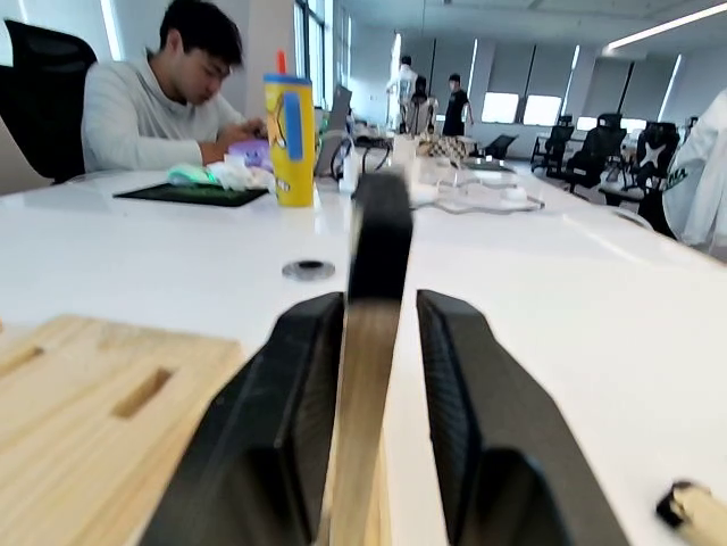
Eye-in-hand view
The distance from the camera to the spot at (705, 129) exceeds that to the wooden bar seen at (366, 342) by 1273 mm.
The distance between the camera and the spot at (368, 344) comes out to 82 mm.
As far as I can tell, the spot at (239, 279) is 354 mm from the camera.
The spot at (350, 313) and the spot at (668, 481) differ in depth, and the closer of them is the spot at (350, 313).
